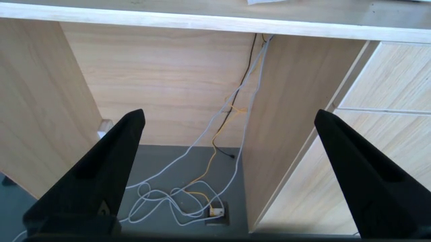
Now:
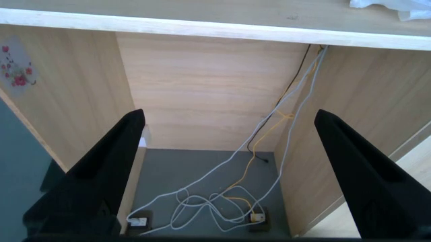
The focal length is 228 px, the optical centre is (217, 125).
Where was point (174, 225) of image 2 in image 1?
[131, 219]
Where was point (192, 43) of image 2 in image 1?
[138, 37]
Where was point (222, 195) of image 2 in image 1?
[184, 189]
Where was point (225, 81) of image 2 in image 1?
[178, 76]
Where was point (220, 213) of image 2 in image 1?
[179, 207]
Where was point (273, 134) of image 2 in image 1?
[236, 129]
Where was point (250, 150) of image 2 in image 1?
[215, 146]
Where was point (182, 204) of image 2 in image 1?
[142, 198]
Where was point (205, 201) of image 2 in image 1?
[165, 195]
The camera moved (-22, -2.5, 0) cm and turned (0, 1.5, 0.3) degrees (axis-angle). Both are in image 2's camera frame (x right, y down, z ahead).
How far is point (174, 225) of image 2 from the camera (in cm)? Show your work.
Same point in image 1: (131, 219)
Lens distortion: small
Without the rotation = (131, 219) rotated by (0, -1.5, -0.3) degrees = (125, 220)
Shift in x = 125 - 174 = -49 px
Pixels from centre = 125 - 217 = -92 px
Depth = (focal length · move right - pixels from centre · move ahead) / shift = (228 · (-22) - (-92) · 0) / (-49) = (-5016 - 0) / (-49) = -5016 / (-49) = 102.4 cm
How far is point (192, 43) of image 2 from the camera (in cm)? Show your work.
Same point in image 1: (138, 37)
Lens distortion: small
Without the rotation = (138, 37) rotated by (0, -1.5, -0.3) degrees = (131, 37)
Shift in x = 131 - 192 = -61 px
Pixels from centre = 131 - 217 = -86 px
Depth = (focal length · move right - pixels from centre · move ahead) / shift = (228 · (-22) - (-86) · 0) / (-61) = (-5016 - 0) / (-61) = -5016 / (-61) = 82.2 cm
